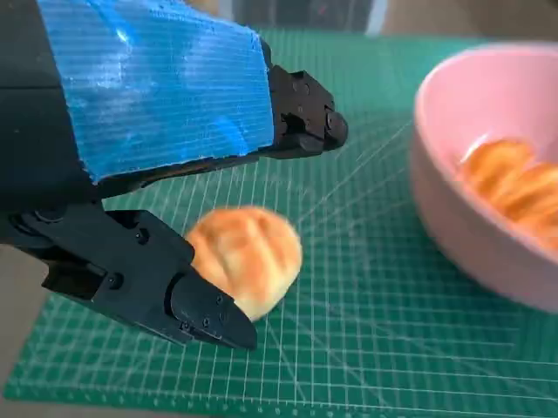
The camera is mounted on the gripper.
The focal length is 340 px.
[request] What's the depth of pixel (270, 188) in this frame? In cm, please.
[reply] 28.0 centimetres
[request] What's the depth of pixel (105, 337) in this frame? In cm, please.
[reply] 20.7 centimetres
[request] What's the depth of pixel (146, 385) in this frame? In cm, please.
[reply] 19.2 centimetres
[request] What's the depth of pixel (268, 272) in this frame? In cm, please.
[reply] 18.5 centimetres
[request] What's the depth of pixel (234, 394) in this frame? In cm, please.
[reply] 19.1 centimetres
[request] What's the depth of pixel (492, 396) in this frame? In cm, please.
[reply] 19.3 centimetres
